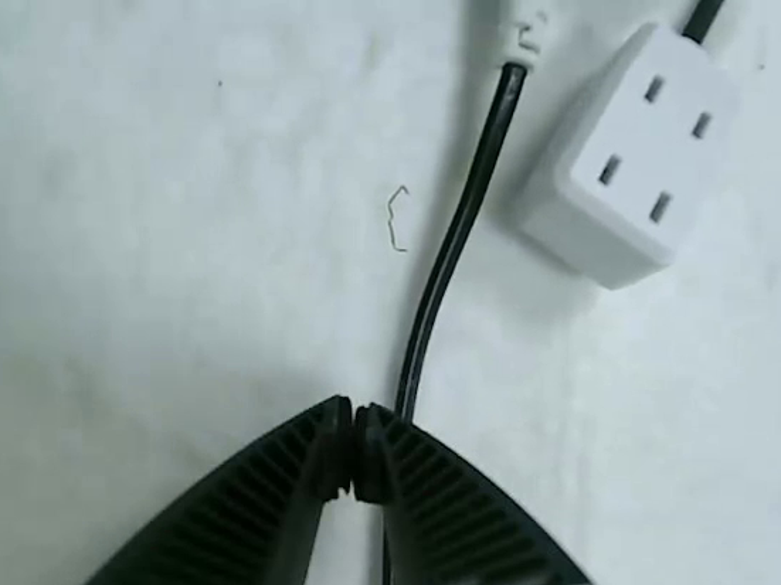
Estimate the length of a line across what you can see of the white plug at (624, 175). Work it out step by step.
Actual size ≈ 5.0 cm
Edges: (575, 268), (696, 44)
Size in pixels = √((696 − 575)² + (268 − 44)²) = 255 px
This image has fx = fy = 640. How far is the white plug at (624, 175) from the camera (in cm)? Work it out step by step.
Depth = focal length × actual size ÷ size in pixels = 640 × 5.0 ÷ 255 = 12.5 cm
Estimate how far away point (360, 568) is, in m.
0.135
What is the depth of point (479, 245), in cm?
14.0
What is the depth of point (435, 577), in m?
0.084
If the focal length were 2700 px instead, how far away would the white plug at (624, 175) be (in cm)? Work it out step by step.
Depth = focal length × actual size ÷ size in pixels = 2700 × 5.0 ÷ 255 = 52.9 cm
